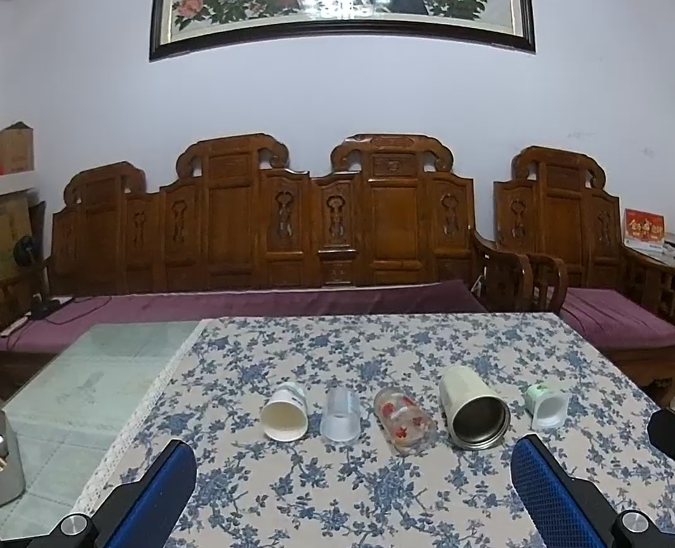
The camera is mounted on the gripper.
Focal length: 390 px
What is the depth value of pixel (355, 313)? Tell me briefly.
Approximately 1.33 m.
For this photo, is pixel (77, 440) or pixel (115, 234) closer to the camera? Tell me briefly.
Pixel (77, 440).
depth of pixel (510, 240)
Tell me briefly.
1.63 m or so.
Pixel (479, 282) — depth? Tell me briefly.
Maybe 1.50 m.
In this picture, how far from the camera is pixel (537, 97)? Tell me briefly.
Close to 1.55 m.
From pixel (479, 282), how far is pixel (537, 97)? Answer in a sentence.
The distance is about 0.97 m.
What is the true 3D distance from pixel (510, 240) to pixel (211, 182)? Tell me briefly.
About 1.36 m apart.
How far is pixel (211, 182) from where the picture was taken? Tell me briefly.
About 1.67 m.
